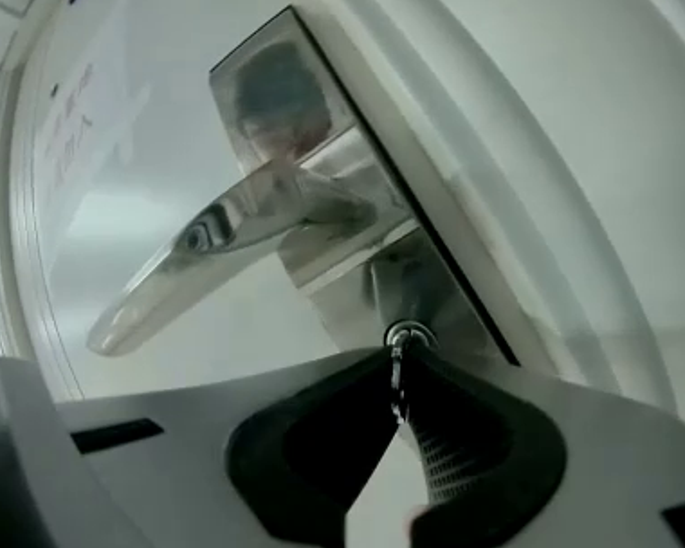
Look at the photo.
What's the range from the camera to the keyhole located at (406, 339)? Use mm. 117
Do you think the surface at (347, 85) or the surface at (484, 91) is closer to the camera? surface at (484, 91)
Compute the depth of the surface at (276, 15) in camera coordinates. Use mm. 123
Tell me if the surface at (260, 271) is farther away than the surface at (411, 328). Return a boolean. true
Guess how far the surface at (321, 197) is from the lens. Use mm. 85
Quick check: how far is the keyhole located at (406, 339) from the surface at (276, 15)? Use mm. 197
